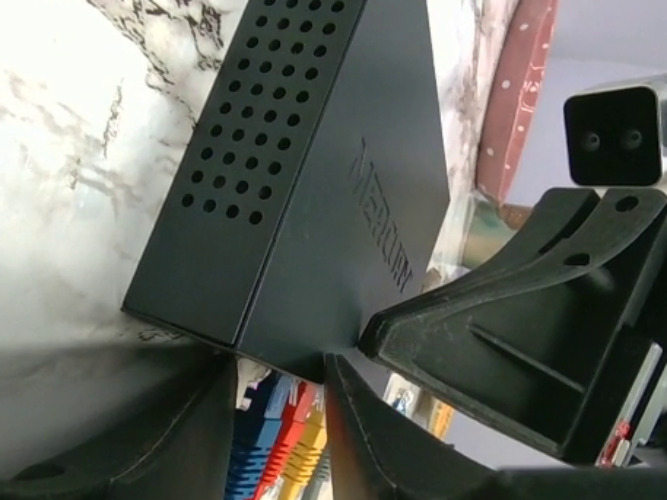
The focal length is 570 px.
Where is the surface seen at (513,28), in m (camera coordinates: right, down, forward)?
(0.142, -0.176, 0.480)

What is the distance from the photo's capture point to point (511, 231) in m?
0.580

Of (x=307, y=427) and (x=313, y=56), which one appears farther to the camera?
(x=307, y=427)

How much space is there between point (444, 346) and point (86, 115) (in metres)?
0.129

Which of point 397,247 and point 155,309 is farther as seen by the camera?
point 397,247

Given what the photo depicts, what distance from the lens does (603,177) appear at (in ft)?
0.851

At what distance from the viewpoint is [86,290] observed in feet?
0.310

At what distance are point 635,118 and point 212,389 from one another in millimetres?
211

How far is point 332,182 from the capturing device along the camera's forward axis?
121mm

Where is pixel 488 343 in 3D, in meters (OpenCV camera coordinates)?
(0.050, 0.031, 0.189)

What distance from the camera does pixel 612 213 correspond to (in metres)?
0.214

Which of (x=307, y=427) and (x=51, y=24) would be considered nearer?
(x=51, y=24)

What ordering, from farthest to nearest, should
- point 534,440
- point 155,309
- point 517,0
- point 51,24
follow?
point 517,0
point 534,440
point 155,309
point 51,24

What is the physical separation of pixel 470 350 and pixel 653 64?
2.376 feet

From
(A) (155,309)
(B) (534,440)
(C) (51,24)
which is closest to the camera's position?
(C) (51,24)

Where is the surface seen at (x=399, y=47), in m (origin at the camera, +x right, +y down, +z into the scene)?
(0.015, -0.047, 0.139)

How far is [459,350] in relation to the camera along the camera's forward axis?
0.601ft

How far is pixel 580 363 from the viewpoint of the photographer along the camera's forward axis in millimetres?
200

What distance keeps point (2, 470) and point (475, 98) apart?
15.30 inches

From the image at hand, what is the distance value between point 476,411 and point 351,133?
0.109m

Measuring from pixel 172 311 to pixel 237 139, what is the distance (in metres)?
0.035

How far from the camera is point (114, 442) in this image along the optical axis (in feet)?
0.275

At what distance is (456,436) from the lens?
0.758 meters
